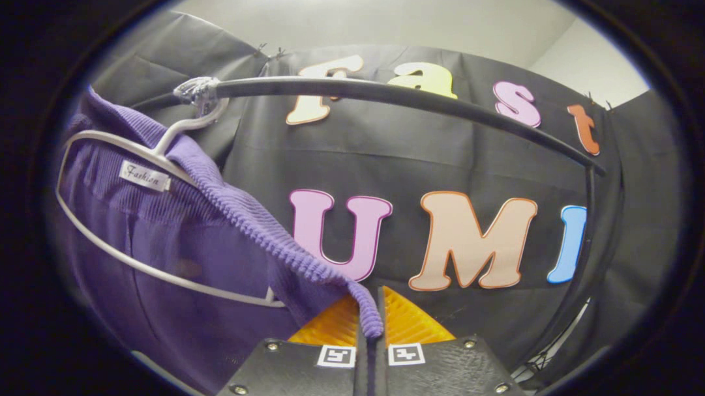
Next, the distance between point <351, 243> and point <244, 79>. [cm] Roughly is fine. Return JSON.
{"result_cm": 48}
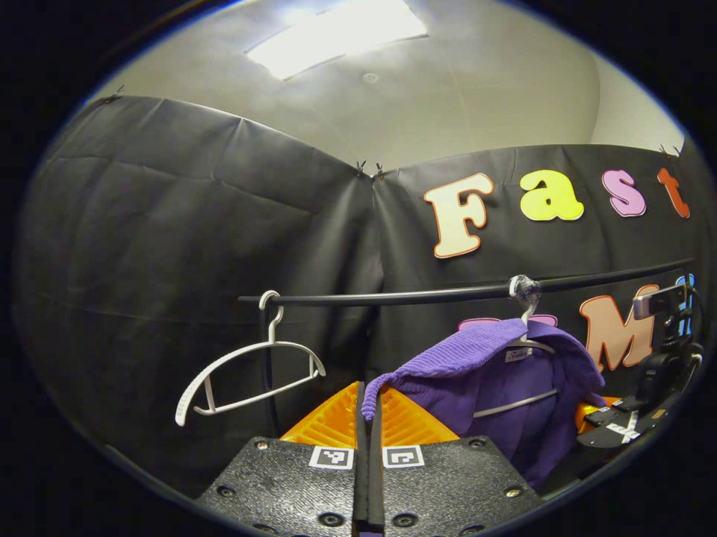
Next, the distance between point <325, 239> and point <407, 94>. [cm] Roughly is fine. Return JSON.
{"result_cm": 131}
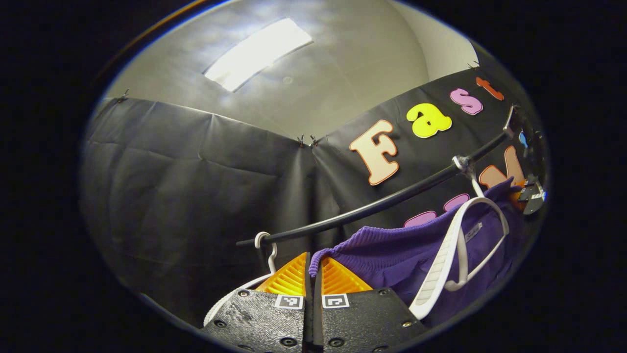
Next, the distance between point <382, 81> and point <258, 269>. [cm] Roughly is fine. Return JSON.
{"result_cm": 176}
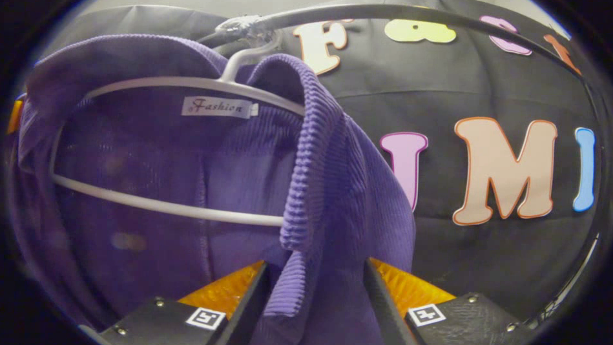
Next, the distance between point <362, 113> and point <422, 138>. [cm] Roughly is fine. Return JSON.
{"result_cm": 18}
